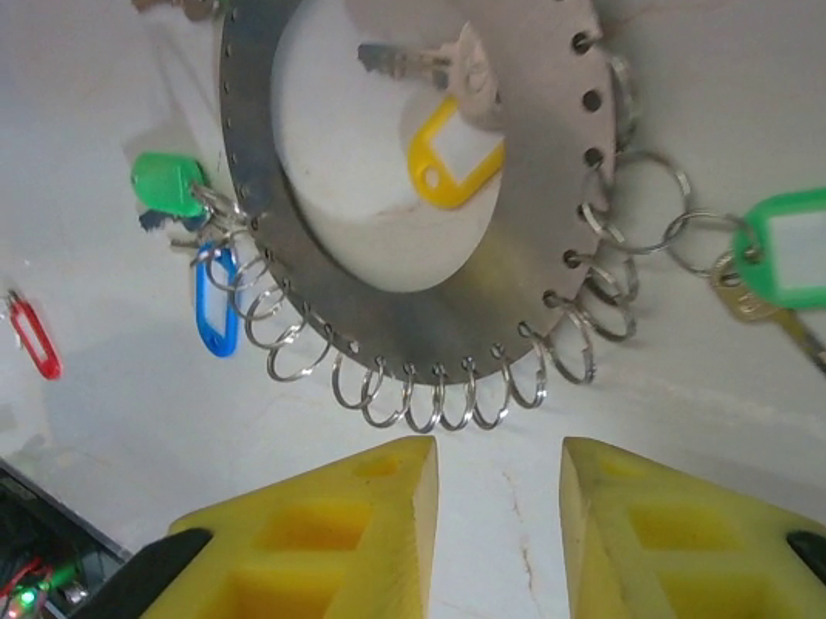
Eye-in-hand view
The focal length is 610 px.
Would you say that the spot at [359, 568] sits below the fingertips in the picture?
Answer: yes
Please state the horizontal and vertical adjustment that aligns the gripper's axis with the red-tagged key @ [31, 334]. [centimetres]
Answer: left 26.2 / down 12.3
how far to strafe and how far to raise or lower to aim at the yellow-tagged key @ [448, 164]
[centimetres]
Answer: left 1.3 / up 2.2
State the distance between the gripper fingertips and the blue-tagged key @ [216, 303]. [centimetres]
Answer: 17.0
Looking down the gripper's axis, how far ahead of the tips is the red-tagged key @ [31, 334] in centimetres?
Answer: 20.9
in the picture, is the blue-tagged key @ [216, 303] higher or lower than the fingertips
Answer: higher
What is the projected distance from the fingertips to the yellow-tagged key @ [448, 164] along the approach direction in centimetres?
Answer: 7.8
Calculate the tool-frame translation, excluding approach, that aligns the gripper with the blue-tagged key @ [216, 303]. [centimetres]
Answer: left 10.6 / down 4.8
